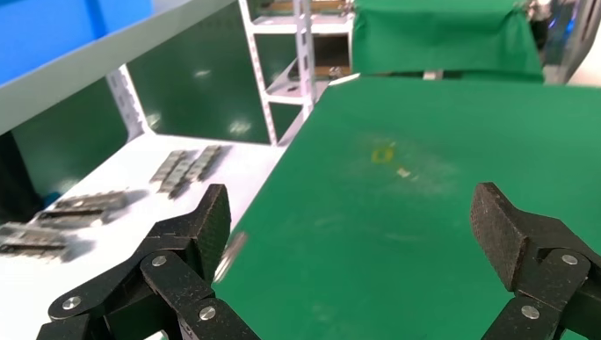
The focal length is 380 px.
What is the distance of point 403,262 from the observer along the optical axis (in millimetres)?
436

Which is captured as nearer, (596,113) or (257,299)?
(257,299)

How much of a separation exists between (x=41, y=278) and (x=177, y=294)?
0.665 meters

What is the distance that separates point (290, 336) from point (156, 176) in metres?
0.522

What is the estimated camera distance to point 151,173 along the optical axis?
82.7 centimetres

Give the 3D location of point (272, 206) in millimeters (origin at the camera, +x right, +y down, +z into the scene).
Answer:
(-38, 50, 536)

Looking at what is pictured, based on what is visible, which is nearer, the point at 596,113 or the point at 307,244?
the point at 307,244

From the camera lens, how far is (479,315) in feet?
1.221

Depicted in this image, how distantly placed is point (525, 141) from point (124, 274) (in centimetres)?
63.6

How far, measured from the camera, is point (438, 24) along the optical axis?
50.14 inches

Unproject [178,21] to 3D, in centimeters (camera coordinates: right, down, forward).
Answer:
(-11.1, -13.7, 35.6)

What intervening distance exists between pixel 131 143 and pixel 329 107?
0.505 m

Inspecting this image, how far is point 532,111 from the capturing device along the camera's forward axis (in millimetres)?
653

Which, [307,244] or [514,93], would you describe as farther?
[514,93]

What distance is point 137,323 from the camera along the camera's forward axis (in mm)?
103

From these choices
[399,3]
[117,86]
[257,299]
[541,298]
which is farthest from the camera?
[399,3]

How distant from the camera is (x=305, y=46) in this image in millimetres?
691

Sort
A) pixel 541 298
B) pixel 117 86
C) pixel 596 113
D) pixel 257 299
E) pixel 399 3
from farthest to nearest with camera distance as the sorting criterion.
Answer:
pixel 399 3, pixel 117 86, pixel 596 113, pixel 257 299, pixel 541 298

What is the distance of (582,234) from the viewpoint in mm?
435

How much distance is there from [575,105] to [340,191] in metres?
0.470

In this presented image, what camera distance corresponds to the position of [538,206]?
1.570 feet

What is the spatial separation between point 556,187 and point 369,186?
0.255 m

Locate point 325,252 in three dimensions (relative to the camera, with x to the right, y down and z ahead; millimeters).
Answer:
(31, 99, 460)
